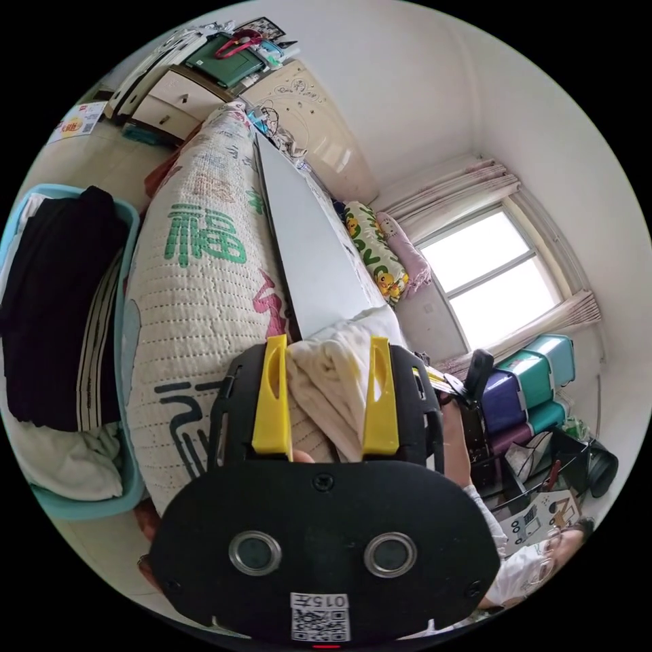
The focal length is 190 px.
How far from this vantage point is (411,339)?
2.448 m

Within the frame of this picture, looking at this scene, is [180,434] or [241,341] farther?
[241,341]

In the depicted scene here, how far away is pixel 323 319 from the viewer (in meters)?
0.350

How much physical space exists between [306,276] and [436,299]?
2.518 meters

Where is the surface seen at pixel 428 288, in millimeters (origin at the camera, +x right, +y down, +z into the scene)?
(1413, -597, 2389)

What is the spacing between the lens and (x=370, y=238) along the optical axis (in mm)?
1932

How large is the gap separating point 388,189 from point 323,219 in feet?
8.913

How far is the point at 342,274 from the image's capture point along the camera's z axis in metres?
0.658

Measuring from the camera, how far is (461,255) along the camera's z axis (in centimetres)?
239.9

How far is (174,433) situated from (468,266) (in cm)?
336.7

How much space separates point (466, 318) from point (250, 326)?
2.966 metres

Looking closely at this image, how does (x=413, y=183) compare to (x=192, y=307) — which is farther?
(x=413, y=183)

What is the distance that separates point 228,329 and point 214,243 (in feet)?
0.424

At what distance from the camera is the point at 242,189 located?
1.117 ft

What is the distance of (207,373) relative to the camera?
0.475 feet

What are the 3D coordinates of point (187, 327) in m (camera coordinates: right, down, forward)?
(-0.130, -0.004, 0.148)

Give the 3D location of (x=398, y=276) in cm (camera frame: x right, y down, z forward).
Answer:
(72.2, -56.7, 180.7)

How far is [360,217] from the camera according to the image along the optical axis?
2001 millimetres

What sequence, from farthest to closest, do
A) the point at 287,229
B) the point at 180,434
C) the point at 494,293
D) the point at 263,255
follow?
the point at 494,293 > the point at 287,229 > the point at 263,255 > the point at 180,434

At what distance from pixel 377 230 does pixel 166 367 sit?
2391 mm

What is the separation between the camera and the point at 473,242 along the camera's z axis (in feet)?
7.503

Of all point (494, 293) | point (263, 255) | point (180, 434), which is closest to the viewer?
point (180, 434)
